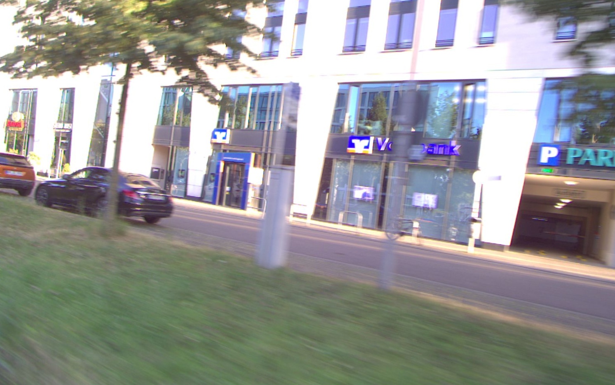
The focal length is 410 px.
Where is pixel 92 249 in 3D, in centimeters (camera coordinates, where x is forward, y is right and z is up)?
(706, -364, -93)

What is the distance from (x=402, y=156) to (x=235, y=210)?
16783 mm

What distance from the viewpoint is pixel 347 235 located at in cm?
1567

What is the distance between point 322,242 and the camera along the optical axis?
1301 centimetres

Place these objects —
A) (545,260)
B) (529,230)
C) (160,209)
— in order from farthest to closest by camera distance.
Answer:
(529,230) → (545,260) → (160,209)

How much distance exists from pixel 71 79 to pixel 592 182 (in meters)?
17.8

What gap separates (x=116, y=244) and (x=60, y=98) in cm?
3204

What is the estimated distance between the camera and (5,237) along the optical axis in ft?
23.6

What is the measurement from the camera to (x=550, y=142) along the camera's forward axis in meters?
15.7

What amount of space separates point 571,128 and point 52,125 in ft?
123

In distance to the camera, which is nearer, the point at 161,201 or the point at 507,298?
the point at 507,298

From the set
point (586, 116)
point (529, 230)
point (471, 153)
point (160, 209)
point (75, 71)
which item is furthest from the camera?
point (529, 230)

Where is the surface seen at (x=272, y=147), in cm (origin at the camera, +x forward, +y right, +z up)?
(2257, -194, 237)

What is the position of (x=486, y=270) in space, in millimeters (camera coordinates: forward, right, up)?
(10980, 4929, -2068)

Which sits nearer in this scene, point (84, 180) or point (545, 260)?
point (84, 180)

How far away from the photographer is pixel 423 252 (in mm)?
13238

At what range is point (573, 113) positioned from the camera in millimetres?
4320

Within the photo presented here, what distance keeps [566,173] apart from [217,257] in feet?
47.4

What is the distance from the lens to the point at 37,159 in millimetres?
33855

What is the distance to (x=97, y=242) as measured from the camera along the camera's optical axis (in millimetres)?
7428

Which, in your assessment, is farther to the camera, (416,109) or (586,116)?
(416,109)

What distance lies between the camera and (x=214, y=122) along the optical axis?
2484 centimetres

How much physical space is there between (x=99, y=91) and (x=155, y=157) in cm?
755
